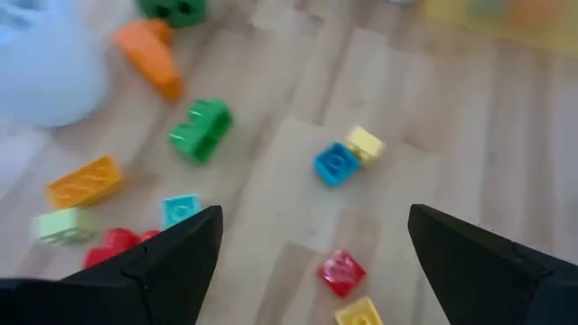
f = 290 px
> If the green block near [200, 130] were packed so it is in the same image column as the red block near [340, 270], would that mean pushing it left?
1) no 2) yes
1
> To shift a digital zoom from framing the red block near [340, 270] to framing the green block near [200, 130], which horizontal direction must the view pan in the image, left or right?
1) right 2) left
2
